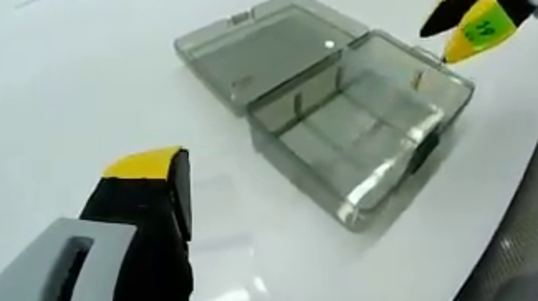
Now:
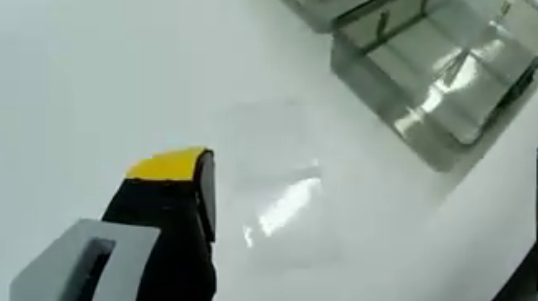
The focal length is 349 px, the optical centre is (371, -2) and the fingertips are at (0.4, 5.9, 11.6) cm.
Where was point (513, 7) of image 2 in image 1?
[425, 75]
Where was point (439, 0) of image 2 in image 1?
[353, 76]
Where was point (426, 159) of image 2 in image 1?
[343, 223]
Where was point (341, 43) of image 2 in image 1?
[256, 127]
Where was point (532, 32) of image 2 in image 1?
[442, 97]
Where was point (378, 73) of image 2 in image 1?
[289, 153]
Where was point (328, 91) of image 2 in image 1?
[252, 168]
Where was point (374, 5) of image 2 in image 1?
[286, 89]
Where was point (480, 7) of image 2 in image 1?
[395, 77]
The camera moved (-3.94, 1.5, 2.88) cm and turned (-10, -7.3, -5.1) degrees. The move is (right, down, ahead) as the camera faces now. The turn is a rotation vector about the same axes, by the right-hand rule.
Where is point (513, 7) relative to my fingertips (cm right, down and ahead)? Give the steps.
Match in image 1: (425, 75)
Lens distortion: too large to triangulate
Depth by eye ~ 28.9 cm
Right of the camera ~ 12.5 cm
Down from the camera ~ 0.8 cm
Offset = (right, down, depth) - fingertips = (12.5, 0.8, 28.9) - (0.4, 5.9, 11.6) = (12.1, -5.1, 17.3) cm
If I closed now, would that point be between the fingertips? no
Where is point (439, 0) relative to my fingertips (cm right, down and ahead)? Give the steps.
Match in image 1: (353, 76)
Lens distortion: small
Without the rotation = (353, 76) rotated by (10, 7.3, 5.1) degrees = (393, 14)
Parallax in x = 393 - 439 = -46 px
Pixels from centre = 393 - 371 = 22 px
Depth = (focal length * move right - pixels from centre * move ahead) / parallax = (349 * (-3.94) - 22 * 2.88) / (-46) = (-1375.06 - 63.36) / (-46) = -1438.42 / (-46) = 31.3 cm
Right of the camera = (x - centre x) * depth / focal length = (439 - 371) * 31.3 / 349 = 6.1 cm
Down from the camera = (y - centre y) * depth / focal length = (0 - (-2)) * 31.3 / 349 = 0.2 cm
Offset = (right, down, depth) - fingertips = (6.1, 0.2, 31.3) - (0.4, 5.9, 11.6) = (5.7, -5.7, 19.7) cm
If I closed now, would that point be between the fingertips? no
